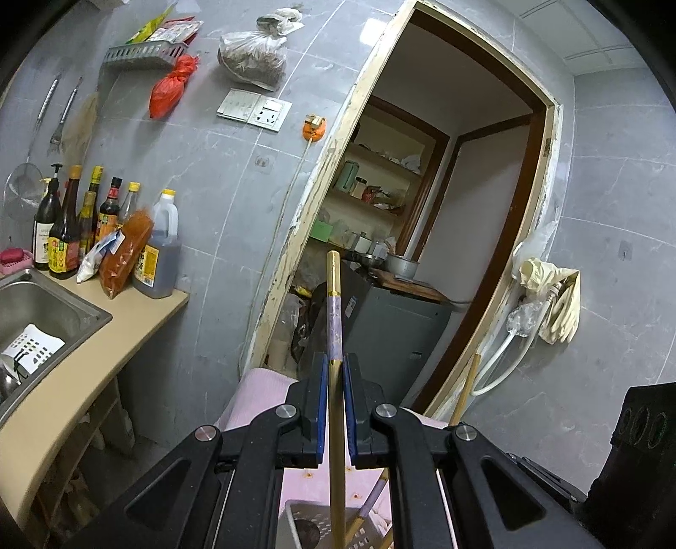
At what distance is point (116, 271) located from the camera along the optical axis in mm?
427

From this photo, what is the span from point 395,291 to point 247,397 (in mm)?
853

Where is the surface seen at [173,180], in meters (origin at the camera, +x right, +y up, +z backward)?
(-0.405, 0.288, -0.522)

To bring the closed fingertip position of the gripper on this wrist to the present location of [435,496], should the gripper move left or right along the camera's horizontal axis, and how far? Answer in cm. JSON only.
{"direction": "right", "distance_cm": 2.5}

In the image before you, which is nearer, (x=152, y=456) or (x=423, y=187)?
(x=152, y=456)

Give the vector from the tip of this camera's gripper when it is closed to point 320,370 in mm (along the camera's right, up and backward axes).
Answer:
(-6, 3, 24)

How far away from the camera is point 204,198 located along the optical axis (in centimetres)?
55.2

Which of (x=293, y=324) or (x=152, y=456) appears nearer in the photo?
(x=152, y=456)

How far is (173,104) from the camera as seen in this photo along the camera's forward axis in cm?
42.6

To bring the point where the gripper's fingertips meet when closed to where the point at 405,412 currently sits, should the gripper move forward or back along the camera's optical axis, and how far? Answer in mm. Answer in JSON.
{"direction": "back", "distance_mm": 52}

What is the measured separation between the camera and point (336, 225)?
194.5 cm

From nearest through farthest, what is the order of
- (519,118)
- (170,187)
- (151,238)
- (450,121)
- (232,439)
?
1. (232,439)
2. (151,238)
3. (170,187)
4. (519,118)
5. (450,121)

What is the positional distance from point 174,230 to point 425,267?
1.520 metres

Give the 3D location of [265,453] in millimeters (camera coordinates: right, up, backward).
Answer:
(-19, -44, -61)

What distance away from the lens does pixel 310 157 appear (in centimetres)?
56.4

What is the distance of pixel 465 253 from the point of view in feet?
4.231

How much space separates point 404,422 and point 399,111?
2.154m

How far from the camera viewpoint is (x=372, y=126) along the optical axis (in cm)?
173.7

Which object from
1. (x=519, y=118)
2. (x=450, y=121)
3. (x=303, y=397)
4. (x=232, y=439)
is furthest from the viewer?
(x=450, y=121)

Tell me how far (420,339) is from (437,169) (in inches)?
53.57

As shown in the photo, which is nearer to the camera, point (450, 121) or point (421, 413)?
point (421, 413)

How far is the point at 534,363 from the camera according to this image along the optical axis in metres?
0.666

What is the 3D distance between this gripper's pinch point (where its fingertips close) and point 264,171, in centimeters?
56.3

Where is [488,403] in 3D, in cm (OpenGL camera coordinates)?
(58.5, -41.5, -79.8)

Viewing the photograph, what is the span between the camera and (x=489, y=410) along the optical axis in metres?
0.778

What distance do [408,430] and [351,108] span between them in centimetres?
69.4

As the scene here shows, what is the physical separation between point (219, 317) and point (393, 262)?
1.011 meters
